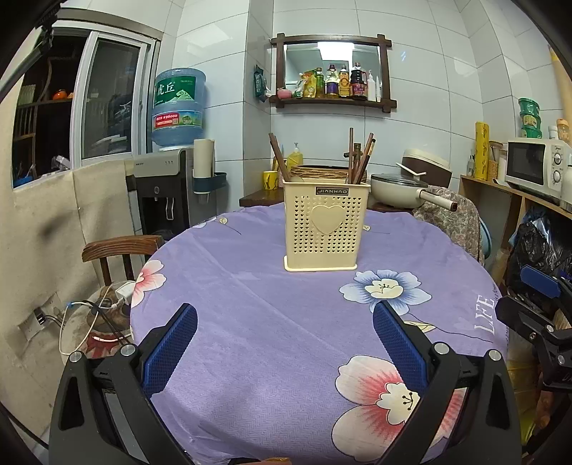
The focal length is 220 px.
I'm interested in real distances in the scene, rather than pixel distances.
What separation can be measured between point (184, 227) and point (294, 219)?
0.71m

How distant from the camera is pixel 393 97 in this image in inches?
40.14

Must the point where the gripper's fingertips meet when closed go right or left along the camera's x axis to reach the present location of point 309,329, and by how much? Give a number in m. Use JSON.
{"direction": "right", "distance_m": 0.029}

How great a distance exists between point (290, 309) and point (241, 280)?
10.5cm

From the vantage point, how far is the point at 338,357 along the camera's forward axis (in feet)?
0.69

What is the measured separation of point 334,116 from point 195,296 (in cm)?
128.5

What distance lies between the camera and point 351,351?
0.21m

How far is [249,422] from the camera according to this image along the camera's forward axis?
0.446ft

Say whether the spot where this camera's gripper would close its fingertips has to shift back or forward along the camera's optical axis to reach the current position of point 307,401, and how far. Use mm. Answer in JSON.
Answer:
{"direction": "forward", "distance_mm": 28}

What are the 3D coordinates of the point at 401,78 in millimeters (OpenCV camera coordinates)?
(726, -1013, 949)

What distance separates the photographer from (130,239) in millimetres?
475

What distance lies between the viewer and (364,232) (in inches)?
22.21

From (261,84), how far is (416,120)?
94.7 centimetres

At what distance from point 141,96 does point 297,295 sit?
1249mm

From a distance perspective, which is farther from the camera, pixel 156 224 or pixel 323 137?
pixel 323 137

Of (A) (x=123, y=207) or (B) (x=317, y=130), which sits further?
(B) (x=317, y=130)

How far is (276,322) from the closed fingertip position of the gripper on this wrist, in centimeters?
15.0

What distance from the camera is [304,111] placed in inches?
47.25

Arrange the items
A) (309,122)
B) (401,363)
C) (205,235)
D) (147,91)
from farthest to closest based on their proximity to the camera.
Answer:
(309,122), (147,91), (205,235), (401,363)

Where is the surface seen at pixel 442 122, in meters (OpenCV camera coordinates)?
(0.996, -0.753, 0.975)

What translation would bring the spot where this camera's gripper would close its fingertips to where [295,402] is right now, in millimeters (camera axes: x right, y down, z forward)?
(9, 111, 28)

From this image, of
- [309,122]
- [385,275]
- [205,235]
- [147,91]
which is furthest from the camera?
[309,122]

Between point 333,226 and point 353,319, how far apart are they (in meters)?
0.15

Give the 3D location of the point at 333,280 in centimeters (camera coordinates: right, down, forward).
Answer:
(7.8, 6.6, 35.4)

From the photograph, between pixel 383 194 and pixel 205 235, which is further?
pixel 383 194

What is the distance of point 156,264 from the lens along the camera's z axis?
1.272 feet

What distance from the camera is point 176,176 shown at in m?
0.80
